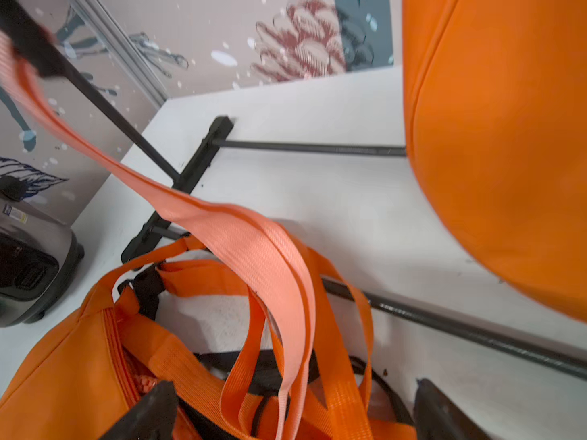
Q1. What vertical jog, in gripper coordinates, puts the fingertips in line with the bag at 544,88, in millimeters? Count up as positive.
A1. 90

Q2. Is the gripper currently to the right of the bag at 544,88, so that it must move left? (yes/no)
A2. no

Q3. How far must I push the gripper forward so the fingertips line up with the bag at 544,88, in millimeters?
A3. 73

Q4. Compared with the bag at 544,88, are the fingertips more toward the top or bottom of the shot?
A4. bottom

